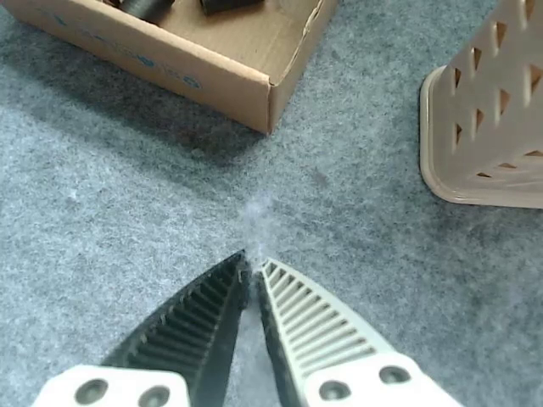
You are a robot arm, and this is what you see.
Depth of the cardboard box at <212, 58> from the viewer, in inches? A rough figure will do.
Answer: The depth is 6 in.
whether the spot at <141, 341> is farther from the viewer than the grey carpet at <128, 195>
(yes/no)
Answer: no
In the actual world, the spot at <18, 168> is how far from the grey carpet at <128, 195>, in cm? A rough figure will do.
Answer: 6 cm or so.
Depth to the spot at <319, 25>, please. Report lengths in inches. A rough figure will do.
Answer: I'd say 7 in.
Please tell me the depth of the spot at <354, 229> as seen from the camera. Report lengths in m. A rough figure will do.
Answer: About 0.19 m from the camera.
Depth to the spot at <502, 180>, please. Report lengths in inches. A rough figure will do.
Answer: The camera is 6 in from the spot at <502, 180>.
